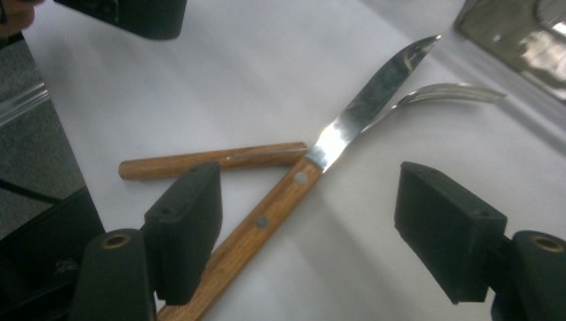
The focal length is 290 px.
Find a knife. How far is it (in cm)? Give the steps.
Position in the image: (232, 256)
Endpoints: (291, 170), (311, 188)
Size in pixels = √((311 - 291)² + (188 - 170)²) = 27 px
Real size ≈ 1.3 cm
Depth = focal length · real size / size in pixels = 290 · 1.3 / 27 = 14.0 cm
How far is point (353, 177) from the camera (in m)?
0.154
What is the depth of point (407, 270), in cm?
13.4
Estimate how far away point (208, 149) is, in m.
0.167
